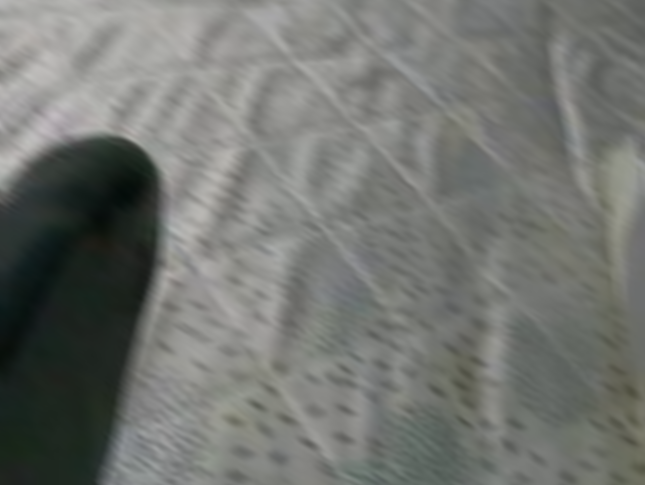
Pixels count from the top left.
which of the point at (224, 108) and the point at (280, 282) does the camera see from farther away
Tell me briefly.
Probably the point at (224, 108).
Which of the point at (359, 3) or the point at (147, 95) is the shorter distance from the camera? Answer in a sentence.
That's the point at (147, 95).
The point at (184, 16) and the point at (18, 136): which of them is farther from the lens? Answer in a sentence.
The point at (184, 16) is further away.
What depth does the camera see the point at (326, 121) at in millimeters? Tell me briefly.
Roughly 714 mm.
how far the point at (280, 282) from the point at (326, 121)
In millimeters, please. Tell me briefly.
Around 186 mm.
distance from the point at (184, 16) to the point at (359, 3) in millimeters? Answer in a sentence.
It's about 187 mm.
